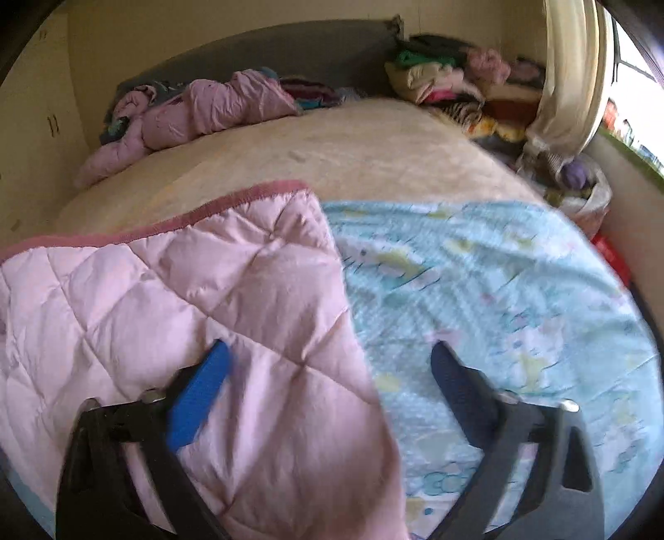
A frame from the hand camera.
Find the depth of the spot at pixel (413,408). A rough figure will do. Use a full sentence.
The depth of the spot at pixel (413,408) is 16cm.
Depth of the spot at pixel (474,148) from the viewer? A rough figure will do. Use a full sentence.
Looking through the camera, the spot at pixel (474,148) is about 55cm away.
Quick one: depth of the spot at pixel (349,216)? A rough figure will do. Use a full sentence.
Looking through the camera, the spot at pixel (349,216) is about 34cm away.
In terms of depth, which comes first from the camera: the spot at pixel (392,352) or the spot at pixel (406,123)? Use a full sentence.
Out of the spot at pixel (392,352) and the spot at pixel (406,123), closest to the camera is the spot at pixel (392,352).
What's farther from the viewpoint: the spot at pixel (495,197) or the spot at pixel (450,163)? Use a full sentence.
For the spot at pixel (495,197) versus the spot at pixel (450,163), the deeper object is the spot at pixel (450,163).
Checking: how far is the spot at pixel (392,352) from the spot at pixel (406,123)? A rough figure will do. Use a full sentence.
The Euclidean distance from the spot at pixel (392,352) to the spot at pixel (406,123) measures 82cm.
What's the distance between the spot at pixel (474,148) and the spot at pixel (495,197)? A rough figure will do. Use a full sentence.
A string stretched from the spot at pixel (474,148) to the spot at pixel (495,197) would measure 30cm.
